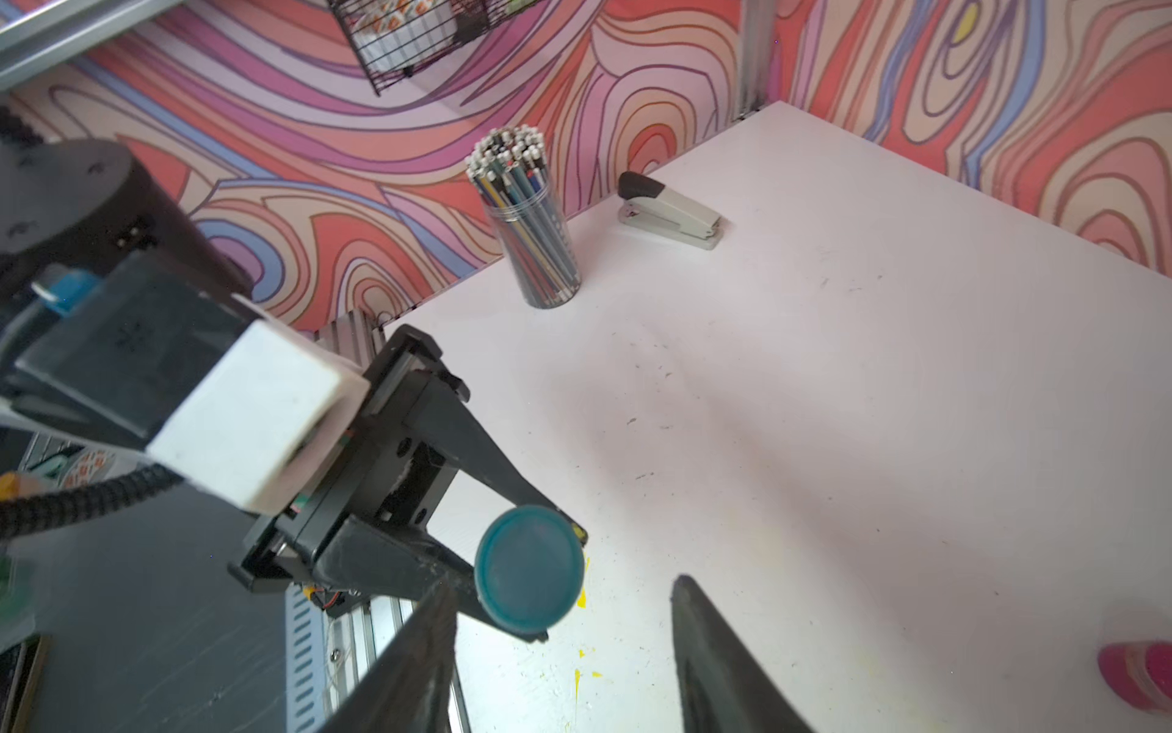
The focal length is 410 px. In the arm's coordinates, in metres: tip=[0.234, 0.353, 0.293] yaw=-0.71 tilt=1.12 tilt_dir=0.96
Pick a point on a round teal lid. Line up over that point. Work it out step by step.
Round teal lid: at (531, 568)
Going straight down, the gripper lands at: (646, 670)
Error right in the image ≈ -0.017 m
Error up in the image ≈ 0.012 m
Image right, in the arm's axes = (cos(yaw), sin(yaw)) = (cos(-0.71), sin(-0.71)) = (0.758, -0.652)
Image up, in the arm's axes = (-sin(yaw), cos(yaw)) = (0.652, 0.758)
Move = error right × image right + error up × image up = -0.017 × (0.758, -0.652) + 0.012 × (0.652, 0.758) = (-0.005, 0.020) m
New position = tip + move = (0.234, 0.353) + (-0.005, 0.020) = (0.229, 0.373) m
Distance to move = √((-0.005)² + 0.020²) = 0.021 m
Lined up already (within 0.02 m)? 0.021 ≥ 0.02, so no
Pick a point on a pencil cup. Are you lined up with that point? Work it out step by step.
Pencil cup: at (531, 225)
Going straight down, the gripper lands at: (646, 670)
Error right in the image ≈ -0.076 m
Error up in the image ≈ 0.369 m
Image right, in the arm's axes = (cos(yaw), sin(yaw)) = (cos(-0.71), sin(-0.71)) = (0.758, -0.652)
Image up, in the arm's axes = (-sin(yaw), cos(yaw)) = (0.652, 0.758)
Move = error right × image right + error up × image up = -0.076 × (0.758, -0.652) + 0.369 × (0.652, 0.758) = (0.183, 0.329) m
New position = tip + move = (0.234, 0.353) + (0.183, 0.329) = (0.417, 0.682) m
Distance to move = √(0.183² + 0.329²) = 0.376 m
Lined up (within 0.02 m)? 0.376 ≥ 0.02, so no
